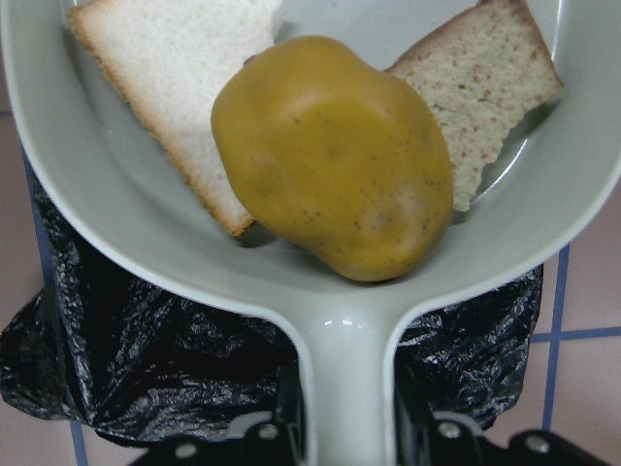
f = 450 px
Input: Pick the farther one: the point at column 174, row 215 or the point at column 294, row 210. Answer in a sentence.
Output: The point at column 174, row 215 is more distant.
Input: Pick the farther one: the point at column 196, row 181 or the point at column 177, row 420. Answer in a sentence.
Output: The point at column 177, row 420 is more distant.
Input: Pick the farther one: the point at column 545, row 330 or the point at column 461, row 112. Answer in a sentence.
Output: The point at column 545, row 330 is more distant.
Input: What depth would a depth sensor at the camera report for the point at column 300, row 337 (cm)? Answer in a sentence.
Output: I'd estimate 13.8 cm.
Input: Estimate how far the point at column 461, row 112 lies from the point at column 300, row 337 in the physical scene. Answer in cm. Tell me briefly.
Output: roughly 11.0 cm
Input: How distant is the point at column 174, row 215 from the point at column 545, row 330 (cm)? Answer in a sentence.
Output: It comes to 40.7 cm.
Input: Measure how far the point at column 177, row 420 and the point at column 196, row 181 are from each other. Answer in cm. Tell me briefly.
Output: approx 24.1 cm
